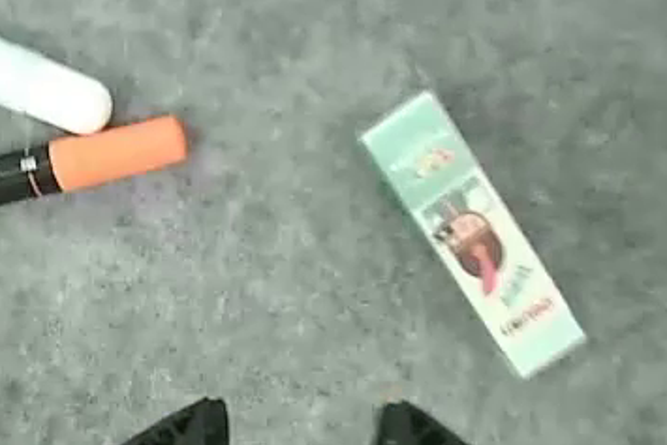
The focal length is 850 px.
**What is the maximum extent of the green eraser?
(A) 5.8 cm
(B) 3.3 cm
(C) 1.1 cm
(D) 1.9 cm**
(A)

